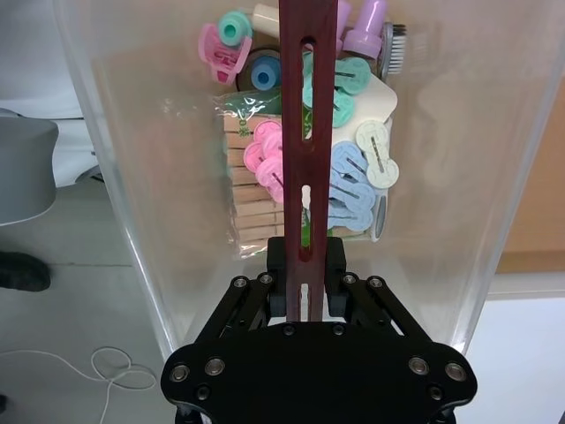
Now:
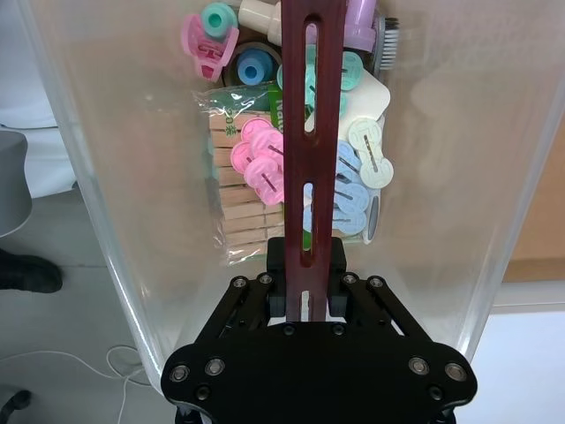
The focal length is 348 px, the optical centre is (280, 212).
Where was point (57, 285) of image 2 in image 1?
[45, 284]
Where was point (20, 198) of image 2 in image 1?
[45, 184]
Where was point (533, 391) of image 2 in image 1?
[511, 378]
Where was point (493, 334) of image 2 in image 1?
[477, 322]
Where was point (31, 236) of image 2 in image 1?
[22, 232]
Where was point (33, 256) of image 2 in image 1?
[23, 253]
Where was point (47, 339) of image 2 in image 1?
[30, 339]
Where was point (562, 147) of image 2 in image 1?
[538, 154]
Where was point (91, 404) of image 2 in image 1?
[72, 408]
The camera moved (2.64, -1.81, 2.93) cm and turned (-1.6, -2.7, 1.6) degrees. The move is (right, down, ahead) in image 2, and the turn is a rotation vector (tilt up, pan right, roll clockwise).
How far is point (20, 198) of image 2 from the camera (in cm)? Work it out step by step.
Match in image 1: (45, 184)
Lens distortion: small
Without the rotation = (45, 184) rotated by (1.6, 2.7, -1.6) degrees = (67, 181)
Parallax in x = 67 - 20 = 47 px
Pixels from centre = 67 - 280 = -213 px
Depth = (focal length * move right - pixels from centre * move ahead) / parallax = (348 * 2.64 - (-213) * 2.93) / 47 = (918.72 - (-624.09)) / 47 = 1542.81 / 47 = 32.8 cm
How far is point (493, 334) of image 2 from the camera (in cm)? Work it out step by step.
Match in image 1: (477, 322)
Lens distortion: small
Without the rotation = (477, 322) rotated by (1.6, 2.7, -1.6) degrees = (500, 309)
Parallax in y = 309 - 334 = -25 px
Pixels from centre = 309 - 212 = 97 px
Depth = (focal length * move down - pixels from centre * move ahead) / parallax = (348 * (-1.81) - 97 * 2.93) / (-25) = (-629.88 - 284.21) / (-25) = -914.09 / (-25) = 36.6 cm
